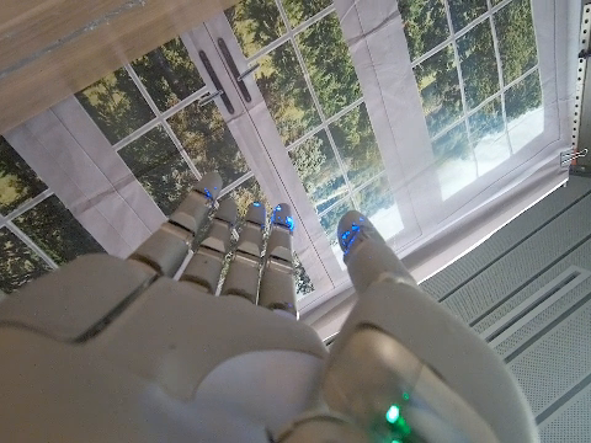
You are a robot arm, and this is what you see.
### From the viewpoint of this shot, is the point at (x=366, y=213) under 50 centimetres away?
no

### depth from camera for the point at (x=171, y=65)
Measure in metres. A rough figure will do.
0.54 metres

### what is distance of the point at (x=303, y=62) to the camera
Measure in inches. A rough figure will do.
25 inches

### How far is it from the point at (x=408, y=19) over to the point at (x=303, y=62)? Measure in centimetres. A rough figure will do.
28 centimetres

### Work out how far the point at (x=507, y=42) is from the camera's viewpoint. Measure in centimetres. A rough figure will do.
82 centimetres

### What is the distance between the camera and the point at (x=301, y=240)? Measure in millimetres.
773 millimetres

